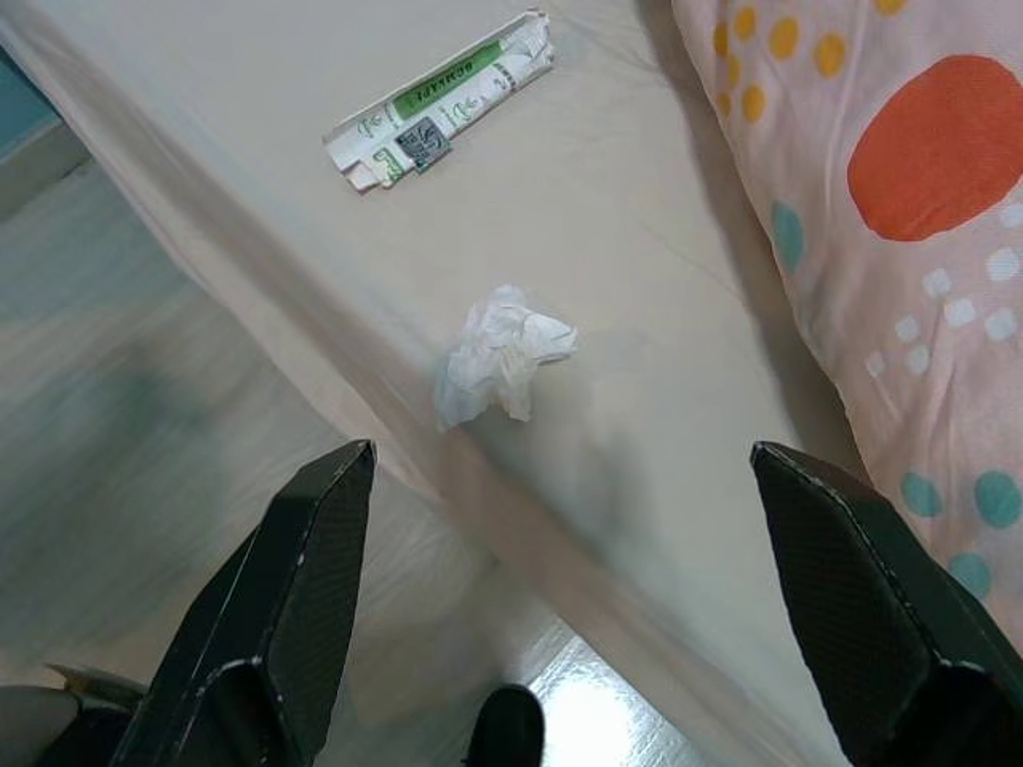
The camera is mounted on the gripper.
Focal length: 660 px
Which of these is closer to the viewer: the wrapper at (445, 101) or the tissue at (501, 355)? the tissue
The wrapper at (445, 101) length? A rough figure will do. about 15 centimetres
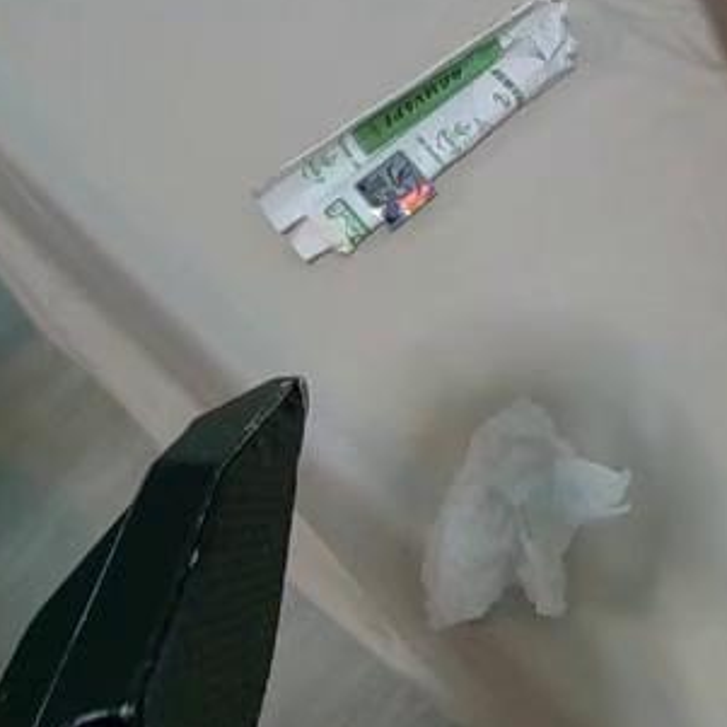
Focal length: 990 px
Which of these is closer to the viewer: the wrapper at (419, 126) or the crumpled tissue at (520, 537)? the crumpled tissue
